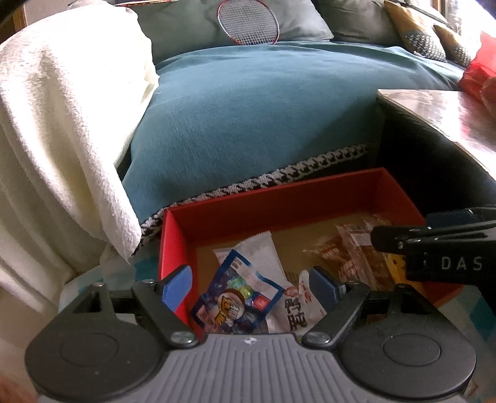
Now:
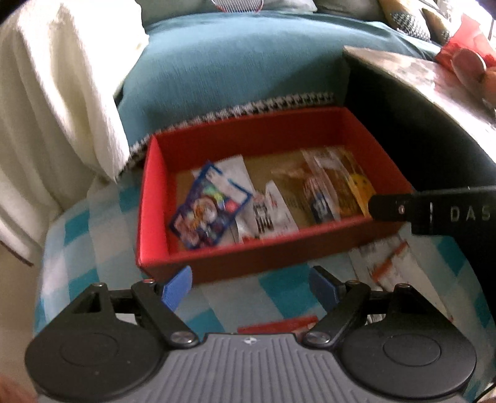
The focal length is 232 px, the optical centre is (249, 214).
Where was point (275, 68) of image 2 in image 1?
[305, 124]
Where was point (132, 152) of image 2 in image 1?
[145, 228]
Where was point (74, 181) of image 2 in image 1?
[85, 248]
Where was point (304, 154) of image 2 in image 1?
[339, 228]
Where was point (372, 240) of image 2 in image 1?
hidden
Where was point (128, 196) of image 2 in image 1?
[144, 270]
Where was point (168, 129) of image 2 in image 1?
[185, 203]
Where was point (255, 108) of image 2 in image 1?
[283, 175]
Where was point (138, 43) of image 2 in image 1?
[147, 86]
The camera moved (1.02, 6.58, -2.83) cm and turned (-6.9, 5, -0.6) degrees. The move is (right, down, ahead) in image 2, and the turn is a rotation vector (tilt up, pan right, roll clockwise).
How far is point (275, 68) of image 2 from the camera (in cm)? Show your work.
Match in image 1: (305, 124)
Lens distortion: too large to triangulate
Estimated depth ≈ 27.5 cm
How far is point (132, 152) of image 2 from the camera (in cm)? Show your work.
Match in image 1: (145, 228)
Lens distortion: too large to triangulate
Estimated depth ≈ 26.6 cm
